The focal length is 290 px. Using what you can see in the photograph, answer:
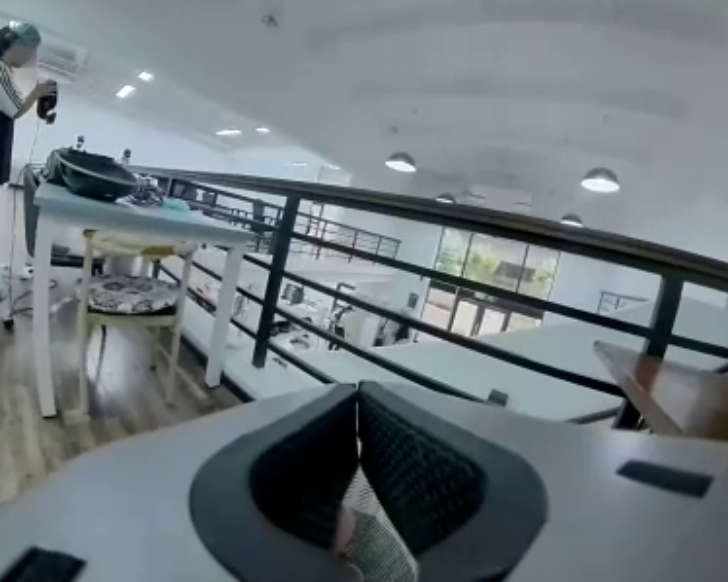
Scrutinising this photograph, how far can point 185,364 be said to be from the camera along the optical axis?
133.8 centimetres

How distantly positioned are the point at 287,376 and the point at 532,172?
668.7cm

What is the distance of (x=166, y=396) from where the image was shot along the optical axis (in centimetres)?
106.8

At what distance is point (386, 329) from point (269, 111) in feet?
22.451

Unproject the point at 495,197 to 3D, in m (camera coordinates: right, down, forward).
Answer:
(3.010, -2.063, 6.127)

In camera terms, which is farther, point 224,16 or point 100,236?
point 224,16

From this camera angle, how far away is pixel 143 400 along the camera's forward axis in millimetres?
1006

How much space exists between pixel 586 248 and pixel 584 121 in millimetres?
4656

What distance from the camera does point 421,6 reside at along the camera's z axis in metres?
2.343

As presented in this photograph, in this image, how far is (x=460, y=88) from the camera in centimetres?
376.4

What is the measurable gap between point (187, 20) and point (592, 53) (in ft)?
15.548

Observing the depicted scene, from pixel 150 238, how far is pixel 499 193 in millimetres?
6776

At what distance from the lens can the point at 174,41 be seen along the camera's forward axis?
2.225 m

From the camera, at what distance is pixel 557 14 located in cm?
187.8

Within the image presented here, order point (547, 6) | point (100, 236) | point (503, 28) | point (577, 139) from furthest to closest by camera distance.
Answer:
point (577, 139) → point (503, 28) → point (547, 6) → point (100, 236)

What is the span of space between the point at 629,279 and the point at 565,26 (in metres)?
5.108

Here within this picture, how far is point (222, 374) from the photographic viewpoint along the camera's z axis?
4.183 ft

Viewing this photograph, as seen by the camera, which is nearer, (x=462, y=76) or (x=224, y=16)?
(x=224, y=16)

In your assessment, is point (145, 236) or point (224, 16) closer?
point (145, 236)

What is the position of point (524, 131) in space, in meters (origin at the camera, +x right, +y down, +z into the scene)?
(2.863, -2.723, 4.310)

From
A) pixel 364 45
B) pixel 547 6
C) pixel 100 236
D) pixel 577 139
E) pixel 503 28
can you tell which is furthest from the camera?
pixel 577 139

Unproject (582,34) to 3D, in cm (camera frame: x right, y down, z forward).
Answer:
(241.5, -265.2, 198.5)

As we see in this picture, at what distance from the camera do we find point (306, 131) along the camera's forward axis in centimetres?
436.0
